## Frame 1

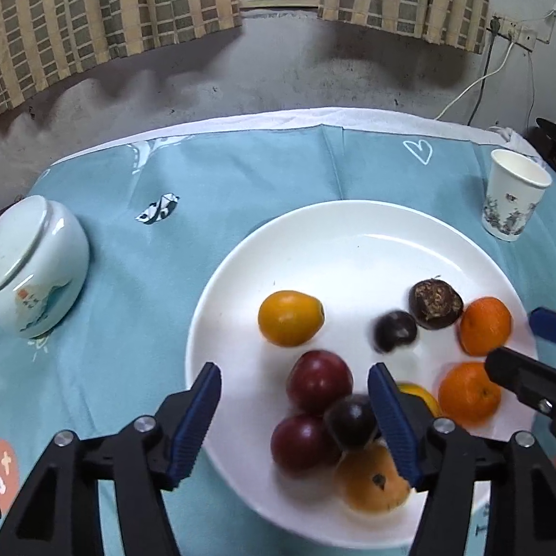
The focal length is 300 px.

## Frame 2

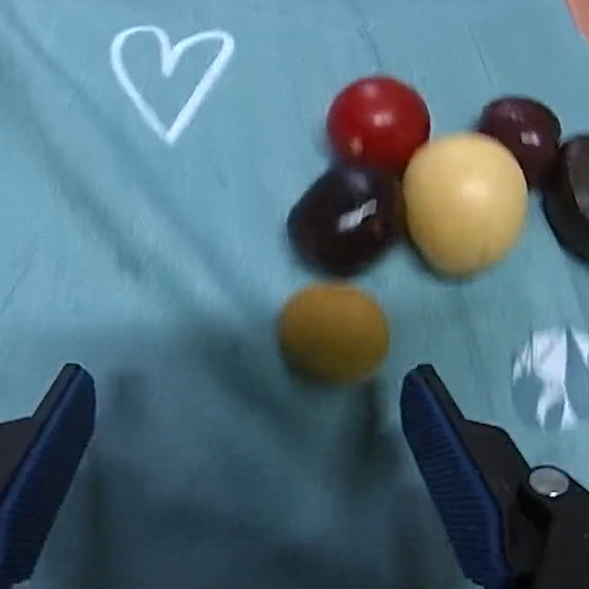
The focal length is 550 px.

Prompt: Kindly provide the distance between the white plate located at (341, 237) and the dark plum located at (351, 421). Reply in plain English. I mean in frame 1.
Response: Estimated: 6.0 in.

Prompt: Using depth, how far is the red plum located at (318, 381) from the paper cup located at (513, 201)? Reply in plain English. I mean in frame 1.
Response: roughly 9.9 in

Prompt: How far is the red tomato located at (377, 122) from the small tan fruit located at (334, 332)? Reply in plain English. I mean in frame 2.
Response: It comes to 2.4 in.

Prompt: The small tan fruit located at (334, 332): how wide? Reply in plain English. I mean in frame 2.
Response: About 1.1 in across.

